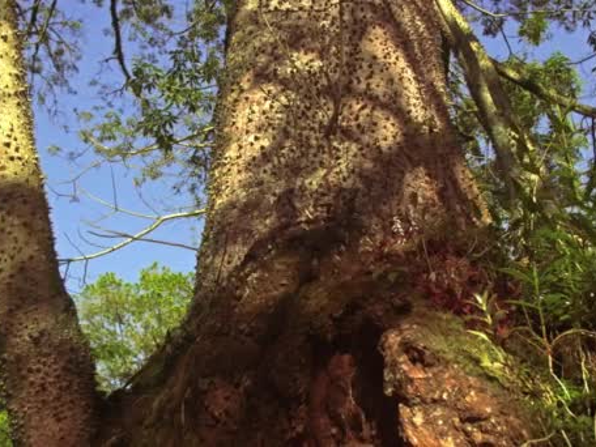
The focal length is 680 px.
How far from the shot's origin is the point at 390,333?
4.22ft

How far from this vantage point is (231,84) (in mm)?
2172

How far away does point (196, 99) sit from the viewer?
6.48 m

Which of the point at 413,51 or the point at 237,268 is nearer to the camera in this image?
the point at 237,268

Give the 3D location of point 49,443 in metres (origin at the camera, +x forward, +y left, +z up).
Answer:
(1.72, 0.62, -0.55)

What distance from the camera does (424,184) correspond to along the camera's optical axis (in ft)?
5.87

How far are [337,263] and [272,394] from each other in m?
0.35

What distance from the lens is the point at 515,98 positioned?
590 centimetres

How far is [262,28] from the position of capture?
2256 millimetres

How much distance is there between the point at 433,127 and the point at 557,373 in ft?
2.86

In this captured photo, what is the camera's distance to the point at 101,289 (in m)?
21.1

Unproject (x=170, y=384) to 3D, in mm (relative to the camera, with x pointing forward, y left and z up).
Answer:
(1547, 288, -365)

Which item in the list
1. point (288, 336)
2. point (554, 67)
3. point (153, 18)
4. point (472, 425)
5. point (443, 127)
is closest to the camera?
point (472, 425)

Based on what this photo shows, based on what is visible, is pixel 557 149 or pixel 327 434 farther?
pixel 557 149

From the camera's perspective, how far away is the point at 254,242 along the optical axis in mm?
1749

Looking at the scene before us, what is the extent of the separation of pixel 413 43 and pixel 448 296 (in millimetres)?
1097

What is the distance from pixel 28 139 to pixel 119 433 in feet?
3.24

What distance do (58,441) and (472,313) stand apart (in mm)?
1075

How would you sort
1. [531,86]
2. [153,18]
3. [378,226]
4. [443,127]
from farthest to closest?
[153,18], [531,86], [443,127], [378,226]

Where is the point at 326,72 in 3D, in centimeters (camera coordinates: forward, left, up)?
(203, -8, 45)

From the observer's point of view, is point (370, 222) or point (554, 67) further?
point (554, 67)

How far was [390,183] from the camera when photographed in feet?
5.80

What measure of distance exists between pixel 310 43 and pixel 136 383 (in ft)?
3.72
